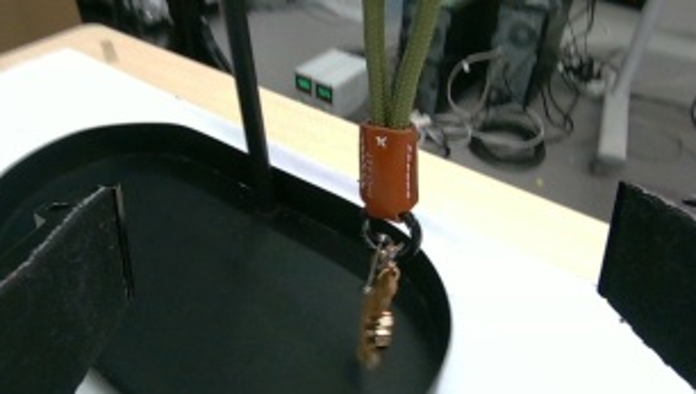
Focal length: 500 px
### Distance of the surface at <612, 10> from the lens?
238.6 centimetres

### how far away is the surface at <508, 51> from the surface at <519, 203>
132.8 centimetres

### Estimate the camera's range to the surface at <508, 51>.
155.8 centimetres

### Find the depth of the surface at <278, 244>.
30.2 centimetres

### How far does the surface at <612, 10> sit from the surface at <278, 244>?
261.2 centimetres

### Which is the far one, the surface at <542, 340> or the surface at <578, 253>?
the surface at <578, 253>

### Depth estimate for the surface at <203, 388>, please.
23.2 centimetres

